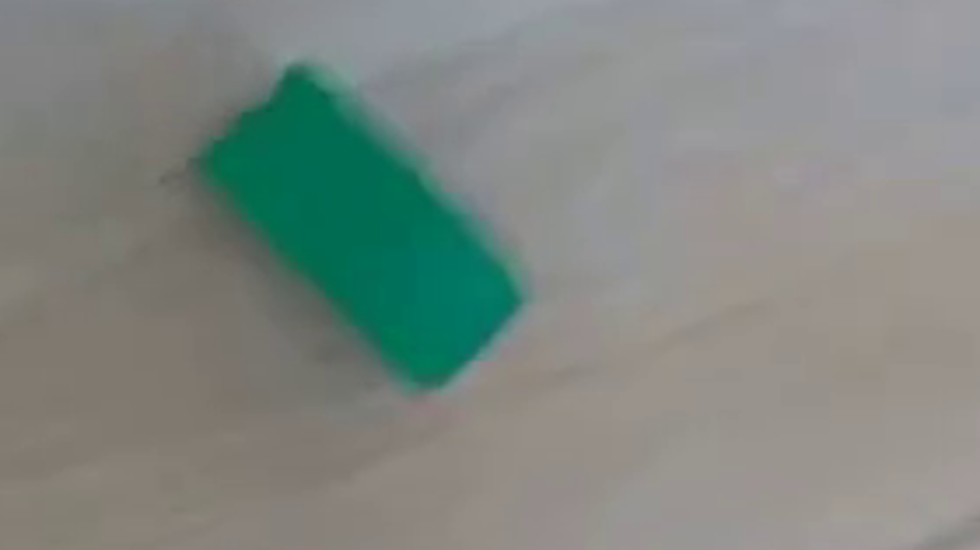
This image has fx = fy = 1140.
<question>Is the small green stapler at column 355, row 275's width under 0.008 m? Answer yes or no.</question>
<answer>No</answer>
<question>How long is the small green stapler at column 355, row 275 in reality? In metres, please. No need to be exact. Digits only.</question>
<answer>0.04</answer>
